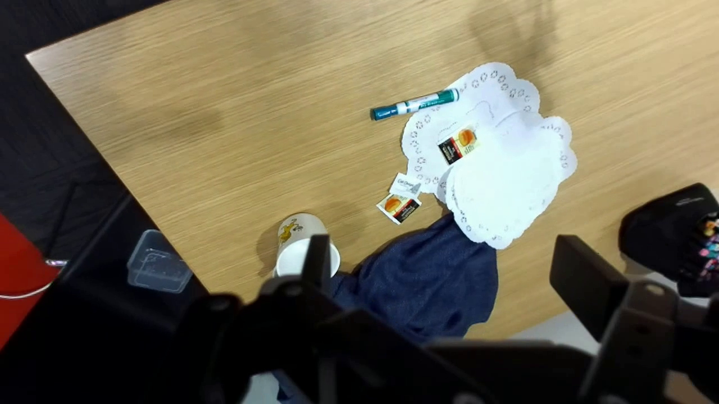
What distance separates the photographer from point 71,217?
127.2 cm

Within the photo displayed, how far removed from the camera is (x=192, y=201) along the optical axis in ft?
1.98

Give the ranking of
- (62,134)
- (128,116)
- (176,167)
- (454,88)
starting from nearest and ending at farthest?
(128,116), (176,167), (454,88), (62,134)

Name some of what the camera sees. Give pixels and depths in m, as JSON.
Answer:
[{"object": "marker", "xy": [415, 105], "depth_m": 0.596}]

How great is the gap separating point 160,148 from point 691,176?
1.00 m

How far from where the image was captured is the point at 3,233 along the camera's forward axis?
124.5cm

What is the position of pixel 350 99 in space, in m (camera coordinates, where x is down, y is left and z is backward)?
(-0.148, 0.017, -0.587)

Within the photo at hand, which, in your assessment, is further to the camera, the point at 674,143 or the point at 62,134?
the point at 62,134

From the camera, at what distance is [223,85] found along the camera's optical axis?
0.53m

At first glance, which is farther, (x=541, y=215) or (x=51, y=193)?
(x=51, y=193)

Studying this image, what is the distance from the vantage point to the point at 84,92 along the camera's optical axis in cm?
49.7

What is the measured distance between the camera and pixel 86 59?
48.0 centimetres

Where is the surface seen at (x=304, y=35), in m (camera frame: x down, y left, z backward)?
(-0.215, 0.075, -0.528)

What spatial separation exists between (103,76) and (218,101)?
13.1cm

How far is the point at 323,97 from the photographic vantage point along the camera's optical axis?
0.57m

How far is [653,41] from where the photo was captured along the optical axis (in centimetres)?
65.9

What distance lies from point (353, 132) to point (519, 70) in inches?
10.68

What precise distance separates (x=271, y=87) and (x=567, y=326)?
90.6cm
